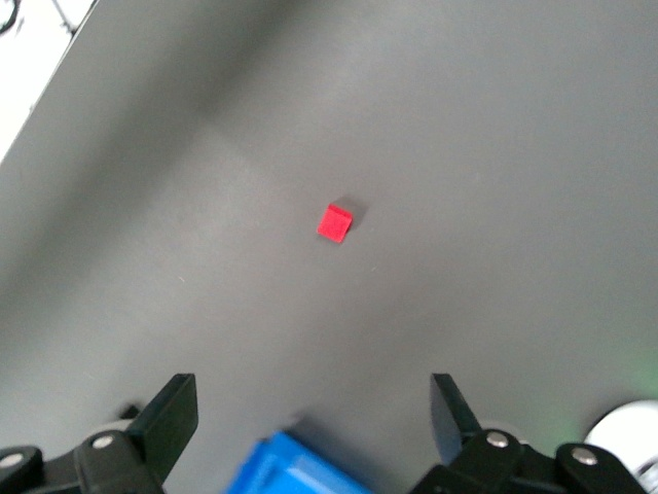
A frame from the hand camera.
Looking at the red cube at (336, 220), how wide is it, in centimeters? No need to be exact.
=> roughly 4 centimeters
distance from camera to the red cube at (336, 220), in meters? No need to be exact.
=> I'd estimate 0.55 meters.
